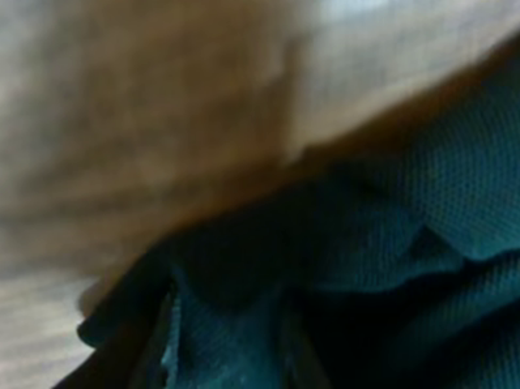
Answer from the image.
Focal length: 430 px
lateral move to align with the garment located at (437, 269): 44 mm to the right
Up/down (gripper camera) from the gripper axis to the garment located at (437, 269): up
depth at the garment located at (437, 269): 88 mm
